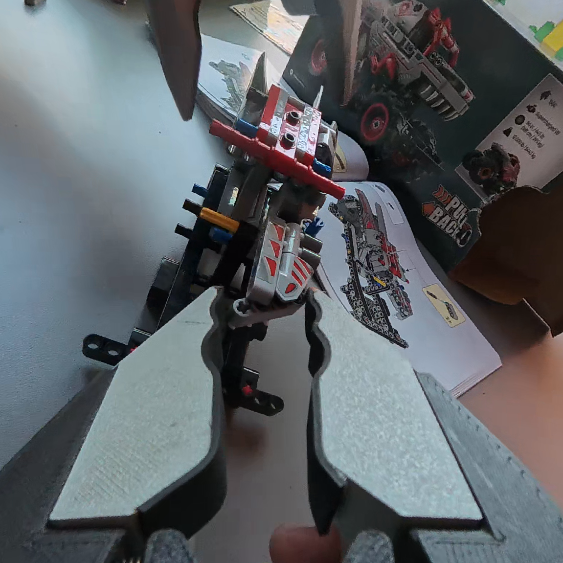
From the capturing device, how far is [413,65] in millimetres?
337

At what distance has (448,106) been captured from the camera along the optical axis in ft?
1.06

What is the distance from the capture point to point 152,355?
96 millimetres

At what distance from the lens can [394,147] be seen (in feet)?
1.18

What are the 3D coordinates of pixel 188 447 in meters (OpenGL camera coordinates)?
(-0.018, -0.032, -0.071)

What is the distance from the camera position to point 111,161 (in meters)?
0.24

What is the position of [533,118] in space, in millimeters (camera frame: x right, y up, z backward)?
(168, 106, -288)

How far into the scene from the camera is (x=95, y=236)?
0.20 metres

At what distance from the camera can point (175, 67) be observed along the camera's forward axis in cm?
17.3

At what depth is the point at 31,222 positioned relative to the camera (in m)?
0.19

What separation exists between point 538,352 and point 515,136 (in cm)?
17.7

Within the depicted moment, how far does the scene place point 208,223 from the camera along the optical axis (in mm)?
174

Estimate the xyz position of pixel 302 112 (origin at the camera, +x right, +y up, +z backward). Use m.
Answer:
(0.008, 0.069, -0.176)
